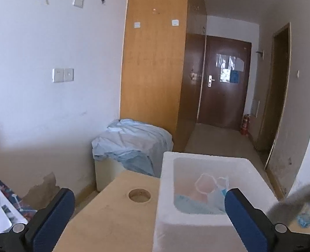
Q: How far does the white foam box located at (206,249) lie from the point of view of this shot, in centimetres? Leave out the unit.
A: 16.8
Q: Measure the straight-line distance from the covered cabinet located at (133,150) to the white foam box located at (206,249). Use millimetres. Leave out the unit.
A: 1103
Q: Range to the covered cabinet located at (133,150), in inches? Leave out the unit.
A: 49.2
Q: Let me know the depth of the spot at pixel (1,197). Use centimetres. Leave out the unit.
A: 31.1
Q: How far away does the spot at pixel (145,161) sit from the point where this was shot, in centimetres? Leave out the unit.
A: 124.2
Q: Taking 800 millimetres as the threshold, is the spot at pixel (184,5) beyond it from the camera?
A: Yes.
